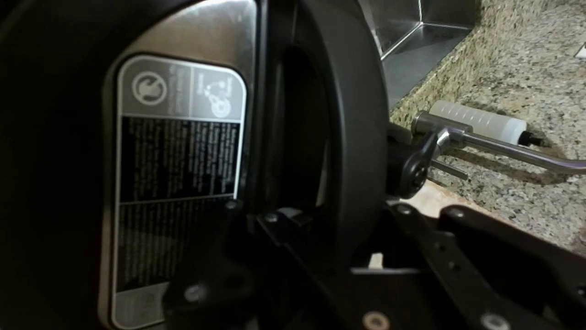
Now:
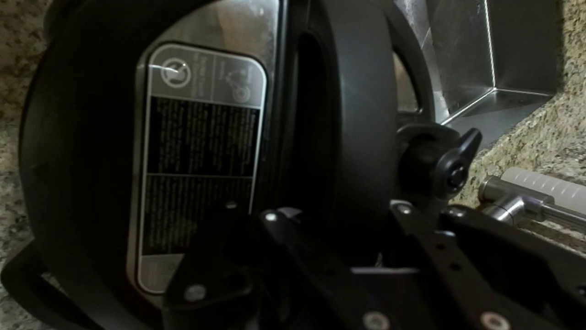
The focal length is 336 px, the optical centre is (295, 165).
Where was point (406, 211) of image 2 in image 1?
on the gripper
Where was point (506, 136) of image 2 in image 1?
[433, 73]
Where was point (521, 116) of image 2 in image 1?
[445, 51]
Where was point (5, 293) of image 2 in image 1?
out of view
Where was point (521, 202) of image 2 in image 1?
[446, 134]
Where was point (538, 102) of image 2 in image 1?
[459, 36]
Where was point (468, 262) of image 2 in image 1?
on the gripper
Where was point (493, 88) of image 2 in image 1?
[420, 22]
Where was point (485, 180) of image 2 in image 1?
[417, 116]
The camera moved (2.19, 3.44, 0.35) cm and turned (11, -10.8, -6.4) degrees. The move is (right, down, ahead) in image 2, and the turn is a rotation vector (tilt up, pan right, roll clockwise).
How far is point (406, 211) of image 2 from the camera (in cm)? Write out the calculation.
Match in image 1: it moves with the camera, so can't triangulate
Estimated depth ≈ 12.8 cm
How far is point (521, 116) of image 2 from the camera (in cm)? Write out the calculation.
Match in image 1: (445, 51)
Lens distortion: small
With the camera's turn undone = (445, 51) rotated by (-11, 10.8, 6.4) degrees = (530, 133)
Disparity in y = 133 - 116 = 17 px
Pixels from centre = 133 - 165 = -32 px
Depth = (focal length * move down - pixels from centre * move ahead) / disparity = (336 * 3.44 - (-32) * 0.35) / 17 = (1155.84 - (-11.2)) / 17 = 1167.04 / 17 = 68.6 cm
